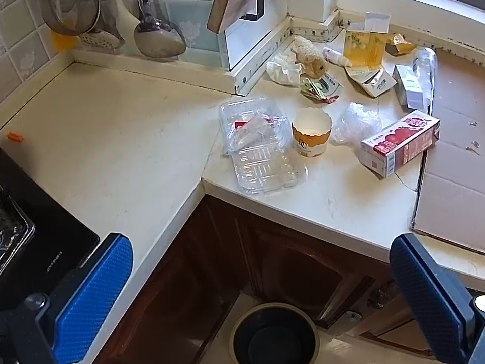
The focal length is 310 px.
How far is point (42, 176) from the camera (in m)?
0.453
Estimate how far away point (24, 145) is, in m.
0.511
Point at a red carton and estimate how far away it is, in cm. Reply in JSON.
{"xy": [384, 152], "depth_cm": 38.7}
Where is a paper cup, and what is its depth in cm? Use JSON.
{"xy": [311, 122], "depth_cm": 43.0}
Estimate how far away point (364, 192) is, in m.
0.402
